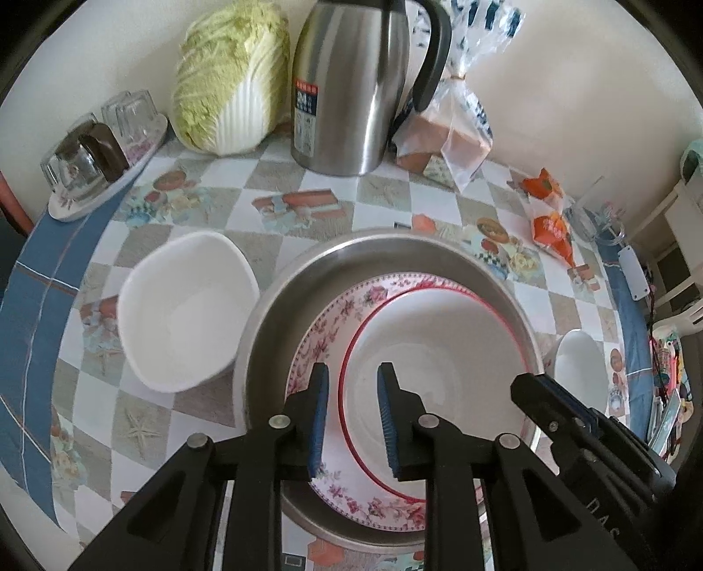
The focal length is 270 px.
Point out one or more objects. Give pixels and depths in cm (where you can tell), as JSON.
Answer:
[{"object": "table", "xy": [307, 220], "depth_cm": 27.3}, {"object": "cabbage", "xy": [228, 79]}, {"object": "red-rimmed bowl", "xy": [439, 343], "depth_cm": 16.8}, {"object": "big metal basin", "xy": [259, 325], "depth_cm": 15.5}, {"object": "flowered plate", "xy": [316, 338], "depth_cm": 16.7}, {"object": "steel jug", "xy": [351, 88], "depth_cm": 20.9}]

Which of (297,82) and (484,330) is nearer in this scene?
(484,330)

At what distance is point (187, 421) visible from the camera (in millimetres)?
178

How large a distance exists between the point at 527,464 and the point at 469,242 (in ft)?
0.928

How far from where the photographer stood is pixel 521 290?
0.919ft

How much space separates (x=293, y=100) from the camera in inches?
9.43

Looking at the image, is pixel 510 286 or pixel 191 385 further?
pixel 510 286

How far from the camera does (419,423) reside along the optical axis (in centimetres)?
7.7

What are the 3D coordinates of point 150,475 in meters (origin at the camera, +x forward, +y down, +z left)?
(0.147, 0.150, 0.172)

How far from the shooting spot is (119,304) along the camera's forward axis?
145 millimetres

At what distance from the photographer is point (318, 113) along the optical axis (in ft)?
0.770

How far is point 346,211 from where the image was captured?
28.5cm

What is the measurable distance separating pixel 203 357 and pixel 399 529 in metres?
0.198

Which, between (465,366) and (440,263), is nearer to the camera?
(465,366)

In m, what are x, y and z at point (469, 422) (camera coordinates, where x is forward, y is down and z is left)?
(0.155, 0.081, -0.079)

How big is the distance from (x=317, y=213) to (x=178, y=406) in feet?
0.770

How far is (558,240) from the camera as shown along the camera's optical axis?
11.40 inches

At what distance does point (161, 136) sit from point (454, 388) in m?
0.515
